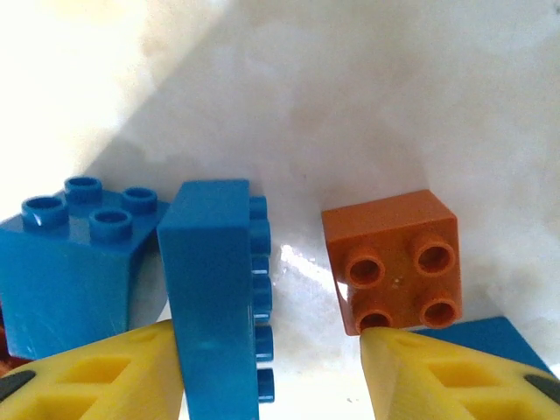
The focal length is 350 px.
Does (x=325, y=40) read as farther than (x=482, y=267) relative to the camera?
No

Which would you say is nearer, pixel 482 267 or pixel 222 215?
pixel 222 215

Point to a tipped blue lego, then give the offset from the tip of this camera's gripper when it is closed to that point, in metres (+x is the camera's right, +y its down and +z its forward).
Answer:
[214, 289], offset (-0.014, -0.017, -0.017)

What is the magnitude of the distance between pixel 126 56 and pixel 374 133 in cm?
6.9

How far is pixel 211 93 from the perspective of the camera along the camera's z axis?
9.2 centimetres

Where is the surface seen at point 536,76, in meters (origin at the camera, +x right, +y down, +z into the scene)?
(0.066, -0.034, 0.086)

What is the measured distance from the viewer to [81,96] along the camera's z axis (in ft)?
0.310

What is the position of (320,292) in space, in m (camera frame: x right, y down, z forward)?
(0.015, 0.027, 0.115)

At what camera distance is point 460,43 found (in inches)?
3.30

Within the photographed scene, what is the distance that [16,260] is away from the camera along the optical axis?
0.264 feet

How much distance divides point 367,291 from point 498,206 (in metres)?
0.047

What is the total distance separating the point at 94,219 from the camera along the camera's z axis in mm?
82

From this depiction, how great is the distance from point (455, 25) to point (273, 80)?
46 mm

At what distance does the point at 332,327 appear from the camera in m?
0.120

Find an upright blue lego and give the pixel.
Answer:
(79, 262)

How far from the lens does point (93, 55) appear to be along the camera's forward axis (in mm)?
90

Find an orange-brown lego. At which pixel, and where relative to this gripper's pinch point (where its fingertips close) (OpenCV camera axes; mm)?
[394, 258], offset (30, -23, -5)

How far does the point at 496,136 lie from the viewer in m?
0.092

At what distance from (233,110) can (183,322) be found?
0.183 feet
